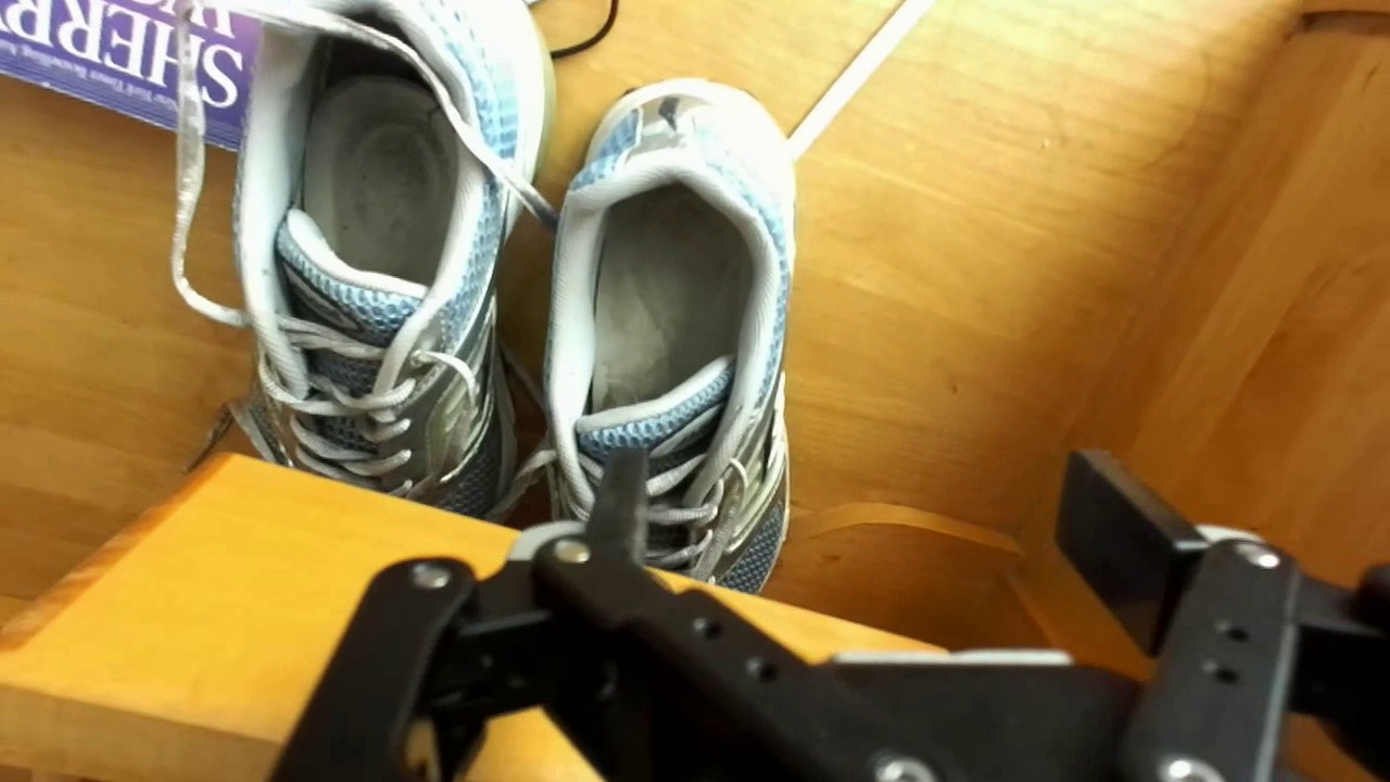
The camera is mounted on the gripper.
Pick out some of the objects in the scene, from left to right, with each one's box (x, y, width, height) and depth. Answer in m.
1. purple book: [0, 0, 258, 150]; 0.265 m
2. gray blue sneaker: [173, 0, 376, 517]; 0.273 m
3. gray blue sneaker: [528, 79, 267, 513]; 0.291 m

